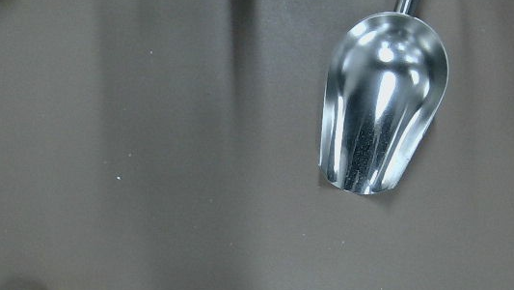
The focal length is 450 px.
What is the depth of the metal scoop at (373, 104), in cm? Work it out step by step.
True span ≈ 15.1 cm
Endpoints: (335, 186), (415, 17)
Apparent span = sqrt((415 - 335)^2 + (186 - 17)^2) = 187 px
Depth = focal length * true span / apparent span = 450 * 15.1 / 187 = 36.3 cm
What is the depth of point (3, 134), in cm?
41.5
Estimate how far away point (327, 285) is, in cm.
40.6
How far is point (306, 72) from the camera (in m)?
0.407
